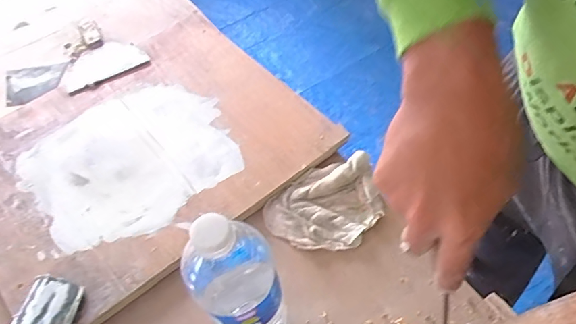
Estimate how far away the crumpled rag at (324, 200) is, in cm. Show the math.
Opposite edges: (271, 233), (378, 190)
True size ≈ 15.9 cm
Apparent size = sqrt((378 - 271)^2 + (233 - 190)^2) = 115 px
Focal length ≈ 440 px
Distance = focal length * true size / apparent size = 440 * 15.9 / 115 = 60.8 cm
